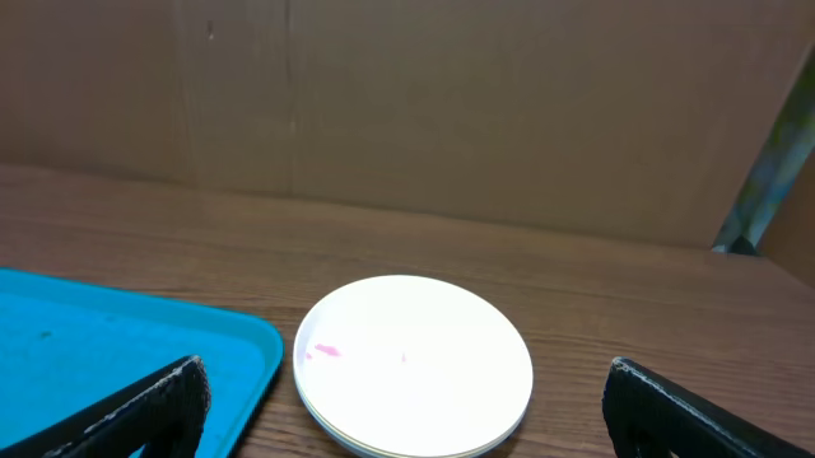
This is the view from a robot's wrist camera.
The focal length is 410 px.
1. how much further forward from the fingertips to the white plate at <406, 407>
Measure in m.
0.142m.
